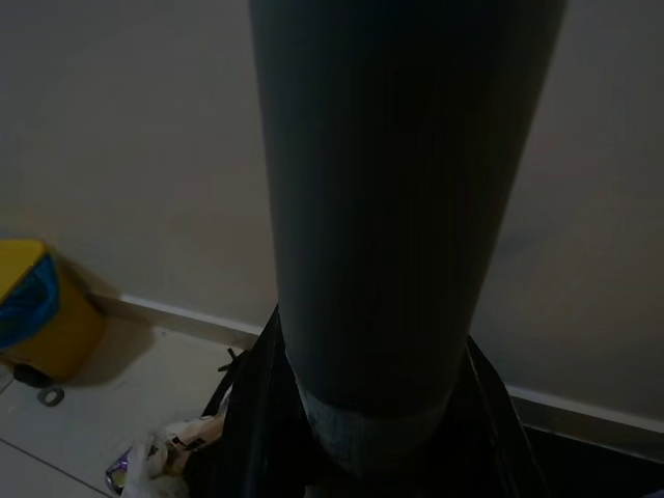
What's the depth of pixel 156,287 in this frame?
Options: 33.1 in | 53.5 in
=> 33.1 in
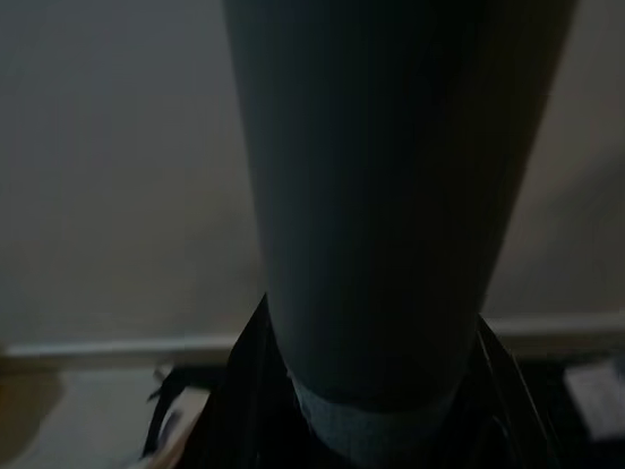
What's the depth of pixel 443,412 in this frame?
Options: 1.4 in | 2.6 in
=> 2.6 in
